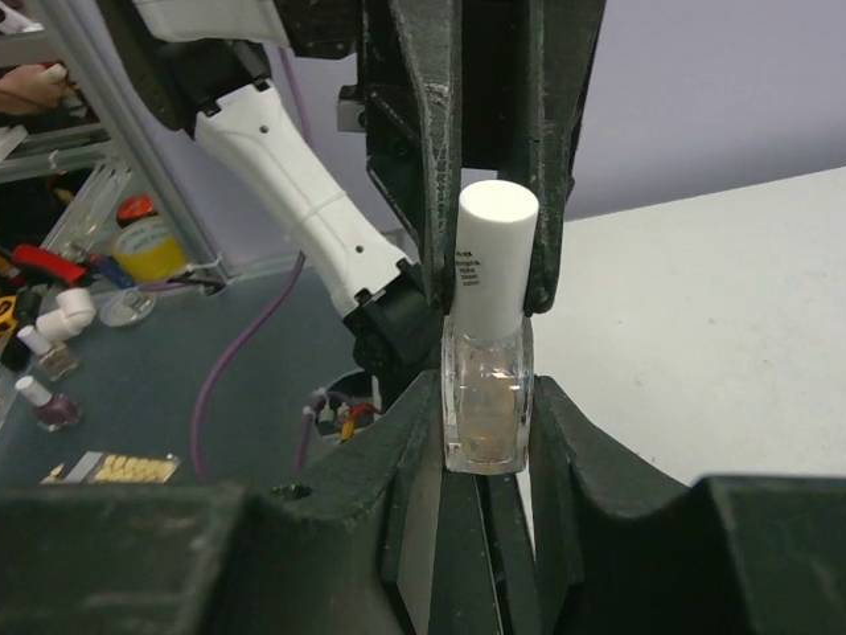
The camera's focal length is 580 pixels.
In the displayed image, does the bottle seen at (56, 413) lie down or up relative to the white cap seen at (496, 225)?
down
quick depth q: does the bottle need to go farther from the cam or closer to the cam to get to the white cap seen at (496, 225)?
closer
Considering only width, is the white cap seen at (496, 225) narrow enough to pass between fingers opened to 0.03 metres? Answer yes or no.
Yes
